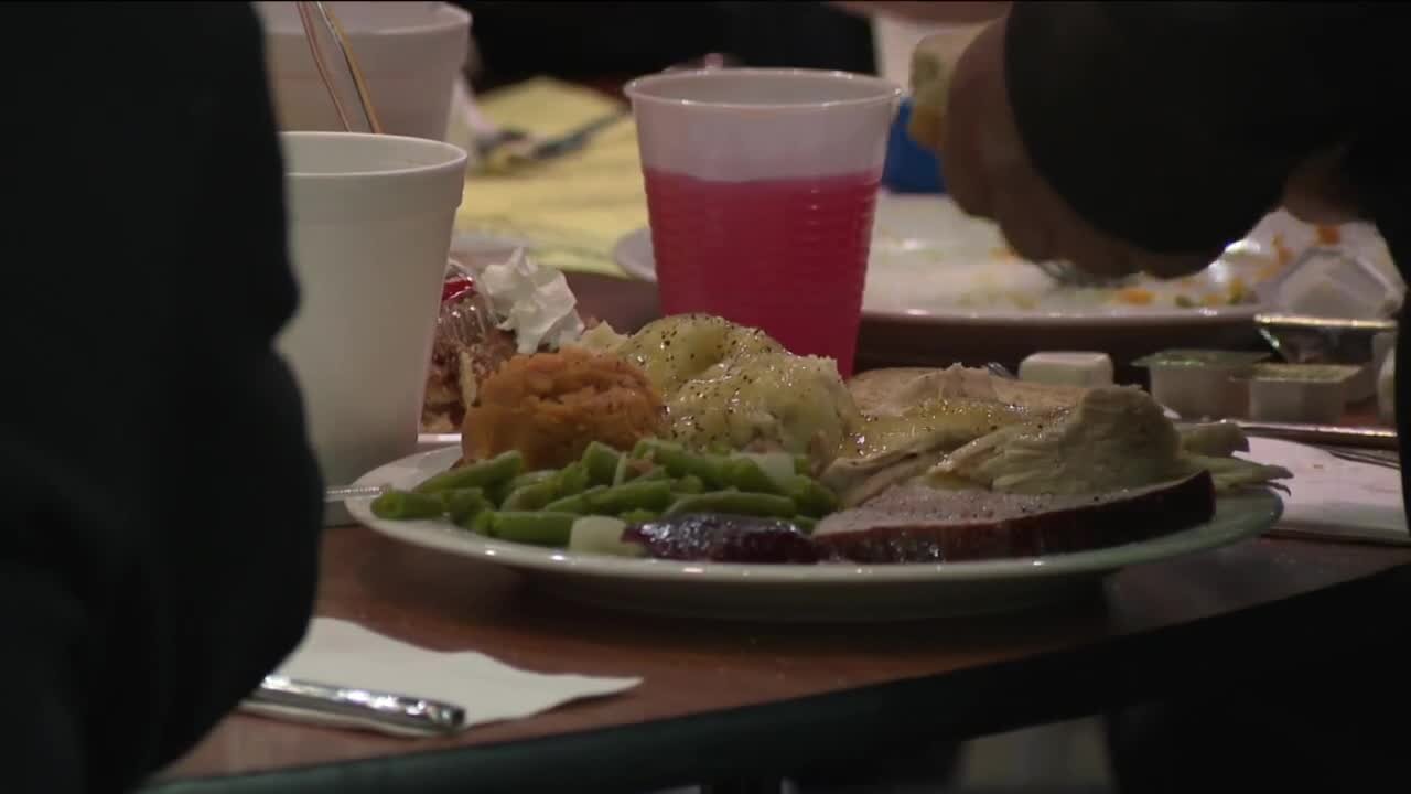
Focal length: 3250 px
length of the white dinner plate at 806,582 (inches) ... 9.3
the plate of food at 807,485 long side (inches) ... 9.8
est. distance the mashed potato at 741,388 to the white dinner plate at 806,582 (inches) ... 4.1
